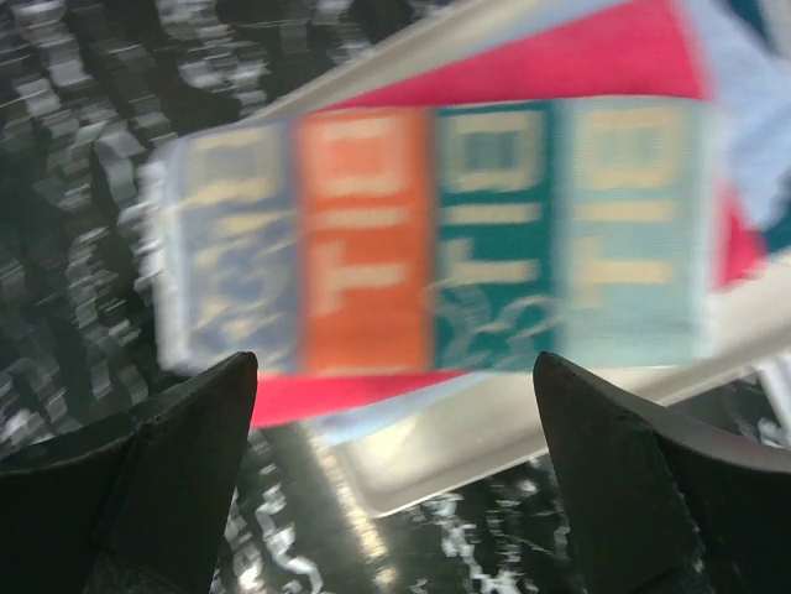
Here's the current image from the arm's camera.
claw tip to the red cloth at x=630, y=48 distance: 0.188 metres.
